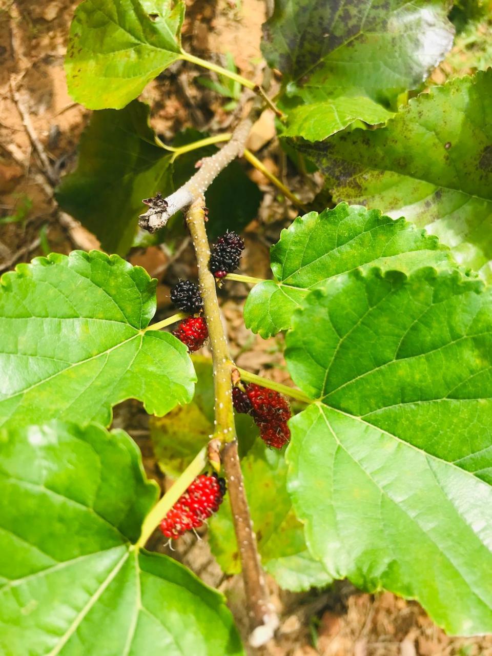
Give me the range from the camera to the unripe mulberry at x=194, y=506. 0.169 metres
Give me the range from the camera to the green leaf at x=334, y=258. 0.214 metres
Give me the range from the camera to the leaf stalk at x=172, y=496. 0.161 metres
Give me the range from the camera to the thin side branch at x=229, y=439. 0.173 metres
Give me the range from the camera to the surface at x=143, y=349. 0.203 metres
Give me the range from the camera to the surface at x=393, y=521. 0.169 metres
